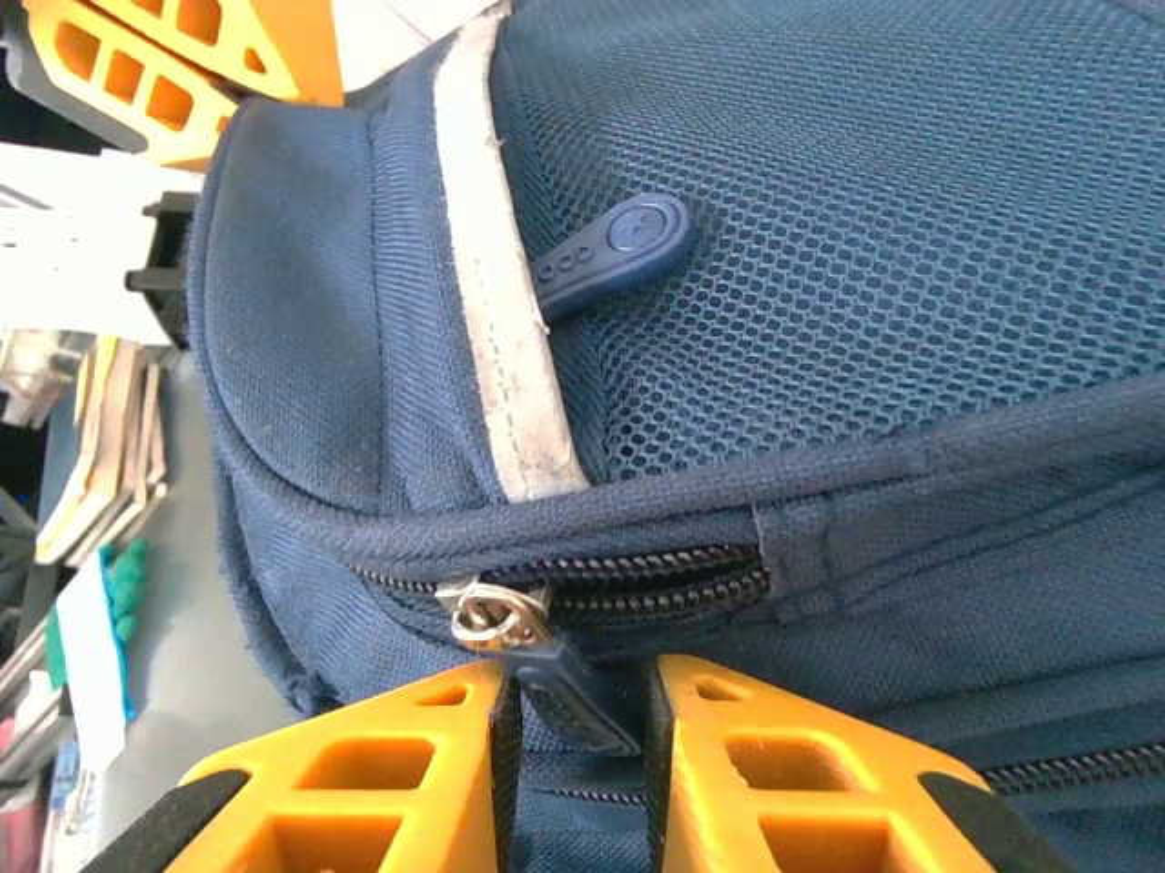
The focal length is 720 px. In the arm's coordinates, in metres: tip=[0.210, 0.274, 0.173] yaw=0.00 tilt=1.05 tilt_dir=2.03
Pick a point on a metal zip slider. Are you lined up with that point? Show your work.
Metal zip slider: pixel (496, 619)
Going straight down, the gripper lands at: (583, 690)
Offset right in the image ≈ -0.002 m
Offset up in the image ≈ 0.008 m
Image right, in the arm's axes = (cos(yaw), sin(yaw)) = (cos(0.00), sin(0.00)) = (1.000, 0.000)
Image up, in the arm's axes = (-sin(yaw), cos(yaw)) = (0.000, 1.000)
Move = offset right · image right + offset up · image up = -0.002 · (1.000, 0.000) + 0.008 · (0.000, 1.000) = (-0.002, 0.008) m
Goal = tip + move = (0.210, 0.274) + (-0.002, 0.008) = (0.208, 0.282) m
Distance to move = √((-0.002)² + 0.008²) = 0.008 m
Lined up (within 0.02 m)? 0.008 < 0.02, so yes
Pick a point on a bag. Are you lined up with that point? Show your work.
Bag: pixel (840, 462)
Going straight down, the gripper lands at: (583, 690)
Offset right in the image ≈ 0.038 m
Offset up in the image ≈ 0.023 m
Image right, in the arm's axes = (cos(yaw), sin(yaw)) = (cos(0.00), sin(0.00)) = (1.000, 0.000)
Image up, in the arm's axes = (-sin(yaw), cos(yaw)) = (0.000, 1.000)
Move = offset right · image right + offset up · image up = 0.038 · (1.000, 0.000) + 0.023 · (0.000, 1.000) = (0.038, 0.023) m
Goal = tip + move = (0.210, 0.274) + (0.038, 0.023) = (0.248, 0.297) m
Distance to move = √(0.038² + 0.023²) = 0.044 m
Lined up (within 0.02 m)? 0.044 ≥ 0.02, so no
